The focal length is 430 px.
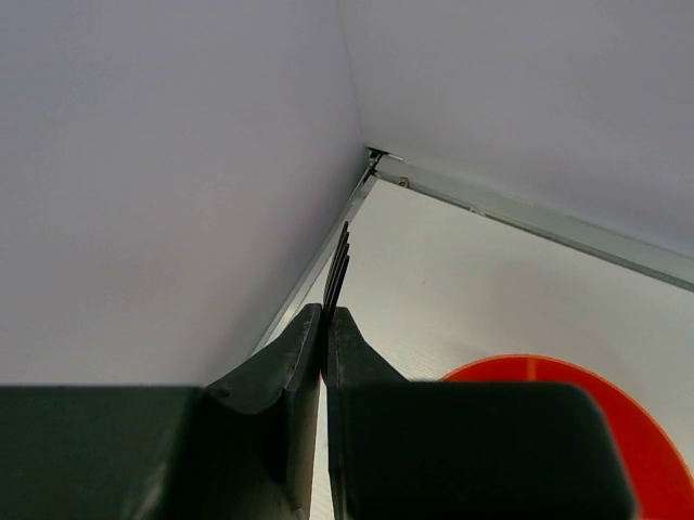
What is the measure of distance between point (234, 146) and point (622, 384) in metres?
0.322

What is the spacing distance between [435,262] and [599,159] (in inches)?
5.69

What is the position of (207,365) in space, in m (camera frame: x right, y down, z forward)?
(-0.115, 0.084, 0.358)

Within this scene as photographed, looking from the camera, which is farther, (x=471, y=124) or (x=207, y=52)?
(x=471, y=124)

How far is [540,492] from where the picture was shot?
0.094 feet

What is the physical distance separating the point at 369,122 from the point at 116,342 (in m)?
0.293

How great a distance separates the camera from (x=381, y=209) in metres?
0.401

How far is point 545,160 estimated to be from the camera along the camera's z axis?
0.332 m

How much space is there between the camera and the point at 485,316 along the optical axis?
1.124ft

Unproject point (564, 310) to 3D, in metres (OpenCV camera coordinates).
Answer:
(0.175, 0.035, 0.333)

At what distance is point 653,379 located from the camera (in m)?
0.301

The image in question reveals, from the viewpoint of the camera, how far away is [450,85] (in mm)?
318

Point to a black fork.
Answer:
(338, 260)

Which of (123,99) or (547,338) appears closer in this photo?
(123,99)

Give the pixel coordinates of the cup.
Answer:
(642, 446)

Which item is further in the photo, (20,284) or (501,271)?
(501,271)

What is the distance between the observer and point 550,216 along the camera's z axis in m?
0.374

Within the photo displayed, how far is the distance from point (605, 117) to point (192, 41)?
0.256 m

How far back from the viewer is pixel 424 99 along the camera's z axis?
34.6 cm
